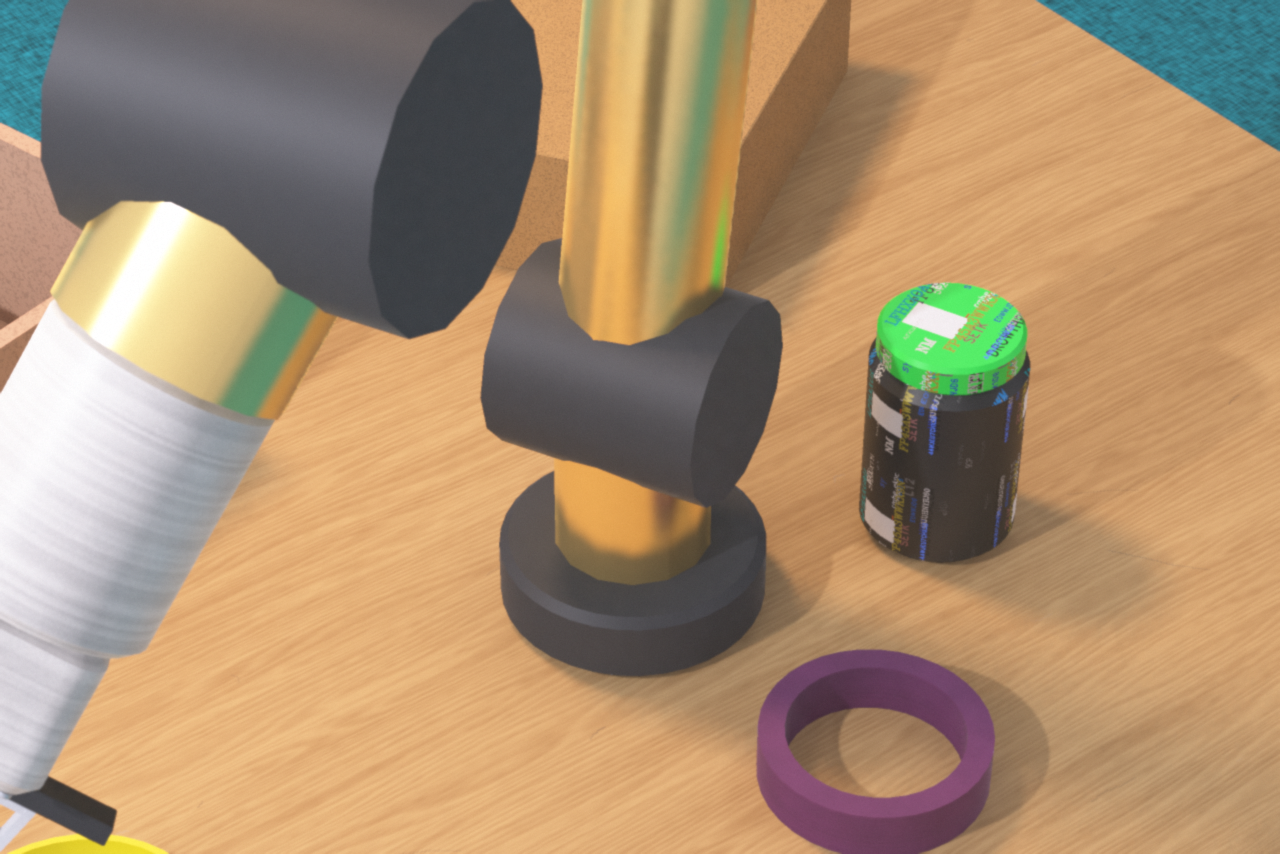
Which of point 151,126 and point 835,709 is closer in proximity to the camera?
point 151,126

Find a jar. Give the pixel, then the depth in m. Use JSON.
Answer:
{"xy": [944, 422], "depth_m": 1.305}

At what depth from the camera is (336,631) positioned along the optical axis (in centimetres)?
132.8

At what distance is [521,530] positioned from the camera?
4.355ft

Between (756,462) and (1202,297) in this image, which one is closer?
(756,462)

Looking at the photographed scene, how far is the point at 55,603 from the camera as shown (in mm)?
774

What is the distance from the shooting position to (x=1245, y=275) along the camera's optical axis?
1535 millimetres

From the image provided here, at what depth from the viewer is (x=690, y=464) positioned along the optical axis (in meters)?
1.221

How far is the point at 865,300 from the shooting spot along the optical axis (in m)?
1.517

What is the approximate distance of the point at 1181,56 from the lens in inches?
117.30

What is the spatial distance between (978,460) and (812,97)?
1.165ft

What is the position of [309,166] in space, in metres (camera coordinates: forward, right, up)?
(0.734, -0.081, 0.064)

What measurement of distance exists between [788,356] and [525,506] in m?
0.201

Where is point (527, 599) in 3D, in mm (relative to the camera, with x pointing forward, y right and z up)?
(1302, -49, -75)

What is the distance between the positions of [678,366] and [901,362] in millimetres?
129

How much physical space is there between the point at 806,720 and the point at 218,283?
57.5 cm

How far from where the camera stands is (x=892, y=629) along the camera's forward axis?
1.330m

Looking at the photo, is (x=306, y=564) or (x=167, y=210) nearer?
(x=167, y=210)
